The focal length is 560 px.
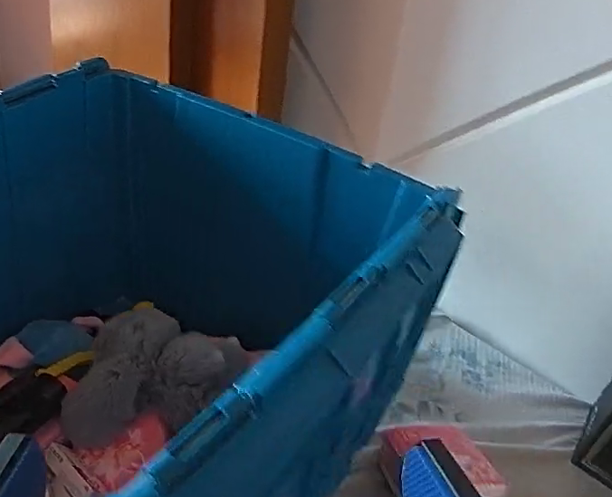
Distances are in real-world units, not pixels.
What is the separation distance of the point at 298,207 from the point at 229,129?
9.7 cm

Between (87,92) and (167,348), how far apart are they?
288 millimetres

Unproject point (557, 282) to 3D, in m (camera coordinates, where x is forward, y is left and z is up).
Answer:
(0.673, -0.329, -0.038)

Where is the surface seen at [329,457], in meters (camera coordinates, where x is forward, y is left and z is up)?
(0.325, -0.017, -0.127)

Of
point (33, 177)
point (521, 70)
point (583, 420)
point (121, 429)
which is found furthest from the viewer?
point (583, 420)

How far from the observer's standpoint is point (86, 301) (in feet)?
2.086

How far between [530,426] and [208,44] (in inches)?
25.58

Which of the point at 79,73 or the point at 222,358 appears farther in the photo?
the point at 79,73

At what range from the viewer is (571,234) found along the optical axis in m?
0.638

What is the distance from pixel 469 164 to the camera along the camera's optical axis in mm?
693

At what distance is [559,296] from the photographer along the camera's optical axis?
0.678 metres

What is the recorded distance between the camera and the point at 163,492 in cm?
18.9

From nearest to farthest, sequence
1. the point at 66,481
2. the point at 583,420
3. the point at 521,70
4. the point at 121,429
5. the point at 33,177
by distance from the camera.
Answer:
the point at 66,481 < the point at 121,429 < the point at 33,177 < the point at 521,70 < the point at 583,420

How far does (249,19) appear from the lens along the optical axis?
2.171ft

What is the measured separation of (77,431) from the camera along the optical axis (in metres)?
0.424

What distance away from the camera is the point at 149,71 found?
738 millimetres

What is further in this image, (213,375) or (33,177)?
(33,177)

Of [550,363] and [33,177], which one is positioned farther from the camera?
[550,363]

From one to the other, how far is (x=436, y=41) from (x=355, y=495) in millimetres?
530

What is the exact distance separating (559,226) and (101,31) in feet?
2.288

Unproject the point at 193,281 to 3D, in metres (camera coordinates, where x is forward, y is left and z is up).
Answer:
(0.613, 0.126, -0.037)

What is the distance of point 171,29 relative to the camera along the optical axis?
0.686m

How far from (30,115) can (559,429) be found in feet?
2.344
